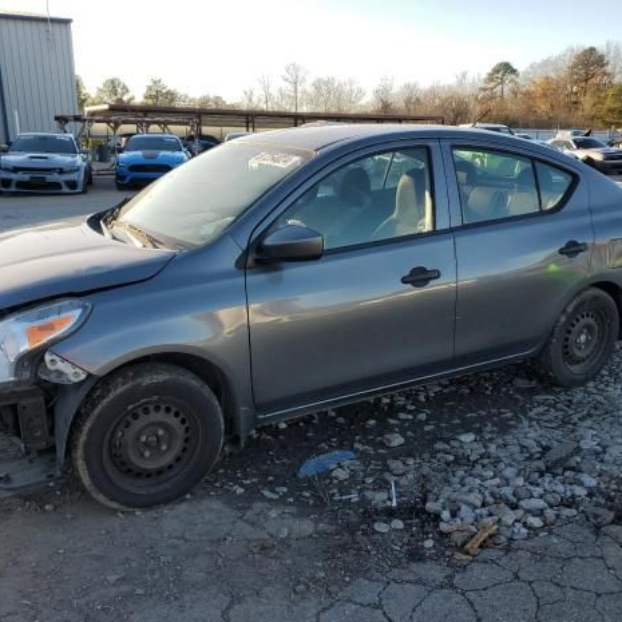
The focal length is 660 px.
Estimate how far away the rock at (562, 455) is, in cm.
365.4
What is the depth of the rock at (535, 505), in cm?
318.9
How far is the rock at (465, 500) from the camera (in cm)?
321.3
